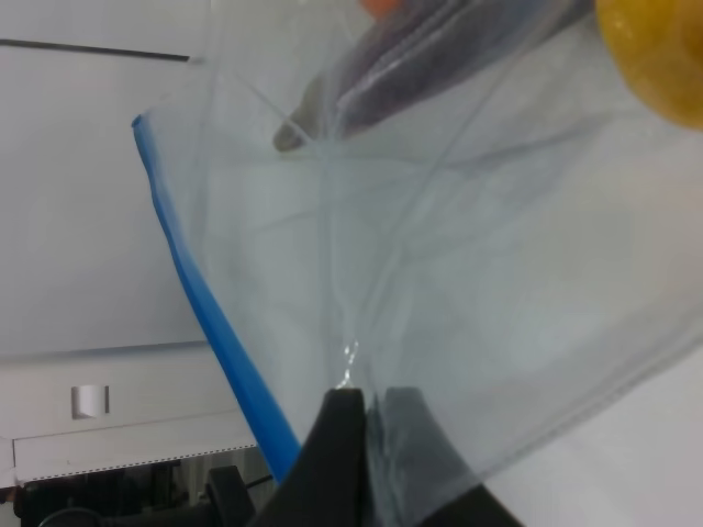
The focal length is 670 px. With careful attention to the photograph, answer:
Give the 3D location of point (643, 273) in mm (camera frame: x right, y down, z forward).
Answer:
(107, 4, 249)

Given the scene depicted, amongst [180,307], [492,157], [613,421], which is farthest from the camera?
[180,307]

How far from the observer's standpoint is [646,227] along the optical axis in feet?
0.816

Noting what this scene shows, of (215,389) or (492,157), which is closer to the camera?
(492,157)

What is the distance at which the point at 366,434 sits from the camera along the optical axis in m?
0.099

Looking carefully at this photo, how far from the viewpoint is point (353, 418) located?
0.337 feet

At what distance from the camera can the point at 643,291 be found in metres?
0.249

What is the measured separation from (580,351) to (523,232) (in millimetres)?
58

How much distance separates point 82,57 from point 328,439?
80.1 centimetres

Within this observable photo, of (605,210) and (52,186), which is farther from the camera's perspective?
(52,186)

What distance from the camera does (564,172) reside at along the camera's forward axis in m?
0.281

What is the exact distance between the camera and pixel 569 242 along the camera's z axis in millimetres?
275

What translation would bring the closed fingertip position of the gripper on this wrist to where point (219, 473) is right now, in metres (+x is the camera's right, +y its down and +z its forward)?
(-0.137, 0.179, 0.550)

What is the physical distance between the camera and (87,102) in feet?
2.643

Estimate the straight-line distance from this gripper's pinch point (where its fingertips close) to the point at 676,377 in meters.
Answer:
0.152

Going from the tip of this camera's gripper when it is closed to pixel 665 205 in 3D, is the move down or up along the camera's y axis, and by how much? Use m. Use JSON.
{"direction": "up", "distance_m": 0.051}

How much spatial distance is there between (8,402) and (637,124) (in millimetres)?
1419

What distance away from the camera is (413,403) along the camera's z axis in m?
0.109

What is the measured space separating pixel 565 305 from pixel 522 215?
1.78 inches

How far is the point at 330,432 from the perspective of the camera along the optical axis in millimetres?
98

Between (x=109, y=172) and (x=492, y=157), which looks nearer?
(x=492, y=157)

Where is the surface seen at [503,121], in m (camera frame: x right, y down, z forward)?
(0.069, -0.066, 0.308)

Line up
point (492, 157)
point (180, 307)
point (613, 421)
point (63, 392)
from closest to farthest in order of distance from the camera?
point (613, 421)
point (492, 157)
point (180, 307)
point (63, 392)

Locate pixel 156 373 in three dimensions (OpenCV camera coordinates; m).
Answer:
(-0.426, 0.237, 1.452)

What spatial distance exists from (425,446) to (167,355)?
4.611ft

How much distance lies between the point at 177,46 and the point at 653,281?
27.55 inches

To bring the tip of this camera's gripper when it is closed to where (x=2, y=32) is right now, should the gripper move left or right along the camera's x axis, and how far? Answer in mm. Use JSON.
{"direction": "left", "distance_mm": 390}
